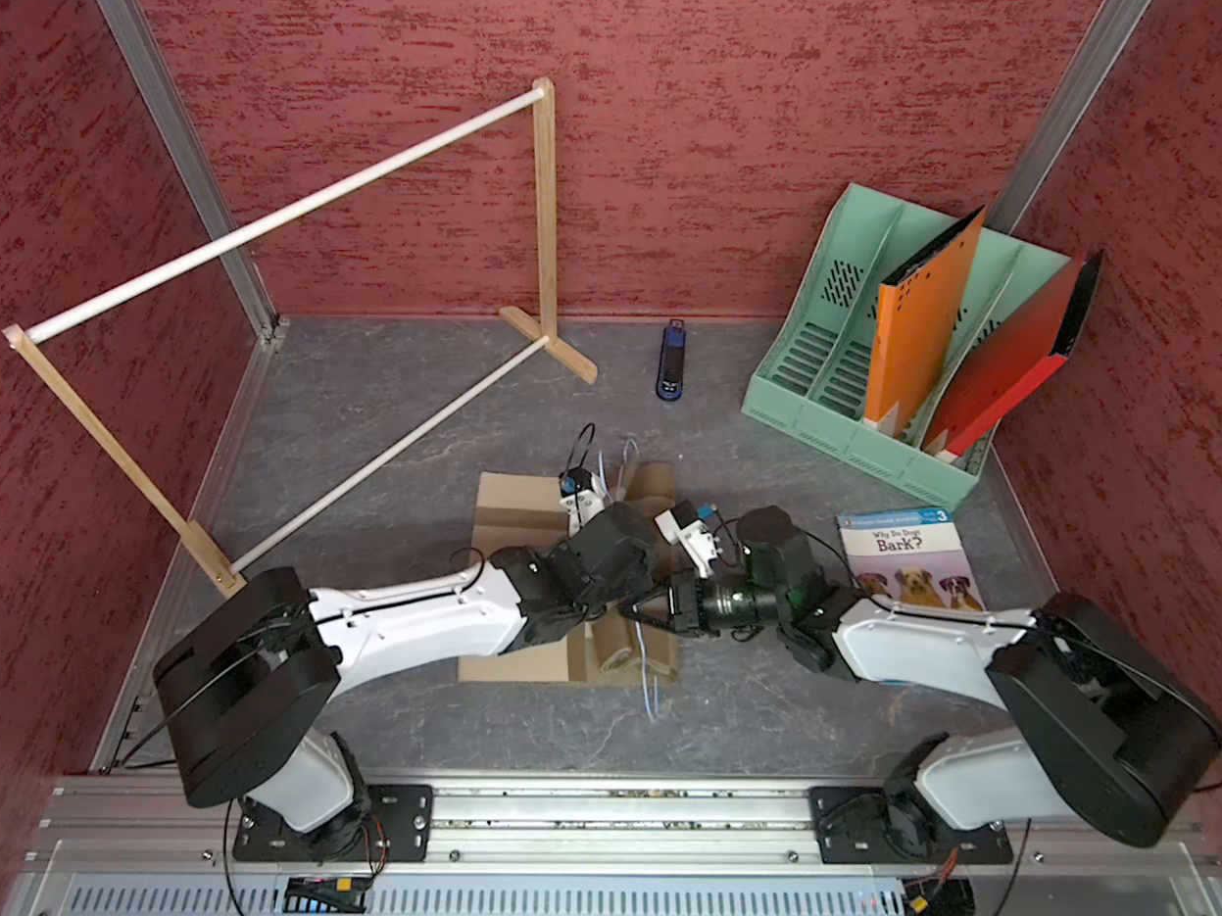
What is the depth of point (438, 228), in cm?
112.2
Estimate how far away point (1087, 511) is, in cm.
93.6
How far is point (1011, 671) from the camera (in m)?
0.461
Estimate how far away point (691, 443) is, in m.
1.079
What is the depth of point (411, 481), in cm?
102.9
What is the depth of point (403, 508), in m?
1.001
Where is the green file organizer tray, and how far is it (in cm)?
(809, 376), 115.1 cm
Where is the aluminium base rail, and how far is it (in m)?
(761, 829), 0.766 m
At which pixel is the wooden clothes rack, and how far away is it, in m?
(225, 573), 0.896 m
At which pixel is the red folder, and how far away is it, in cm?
(1065, 298), 83.6 cm
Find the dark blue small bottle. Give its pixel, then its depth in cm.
(669, 383), 112.0 cm
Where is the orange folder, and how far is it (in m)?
(914, 315), 0.872 m
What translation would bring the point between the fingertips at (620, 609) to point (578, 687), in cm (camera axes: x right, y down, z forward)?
-4.8, 10.3, 3.3
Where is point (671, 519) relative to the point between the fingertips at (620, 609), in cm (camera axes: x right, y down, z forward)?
5.9, -10.3, 0.4
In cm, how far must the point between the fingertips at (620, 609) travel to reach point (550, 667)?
12.2
